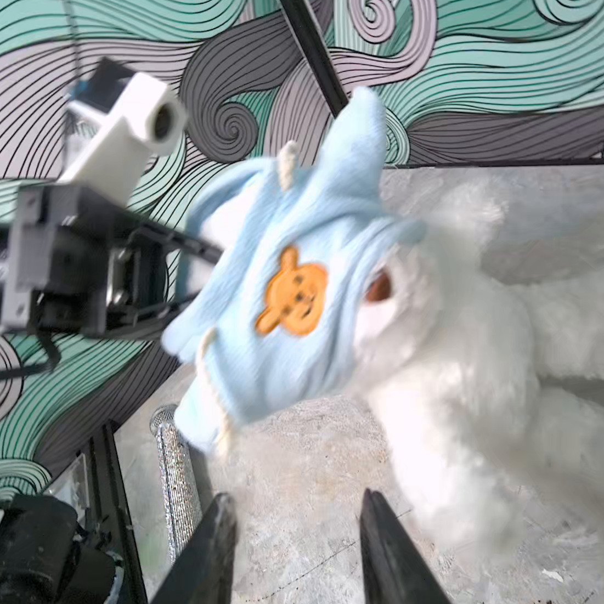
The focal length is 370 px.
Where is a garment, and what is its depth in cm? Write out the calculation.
Location: (267, 322)
Edges: (222, 173), (348, 377)
Size in the image = sqrt((348 - 222)^2 + (377 - 173)^2) = 240 px
Real size ≈ 11.6 cm
Distance from the camera = focal length * real size / size in the image = 370 * 11.6 / 240 = 17.9 cm
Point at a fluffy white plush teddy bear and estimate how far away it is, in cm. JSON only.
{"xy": [458, 338], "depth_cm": 17.2}
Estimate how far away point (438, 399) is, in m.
0.17
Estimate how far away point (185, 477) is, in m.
0.45
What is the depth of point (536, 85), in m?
0.50
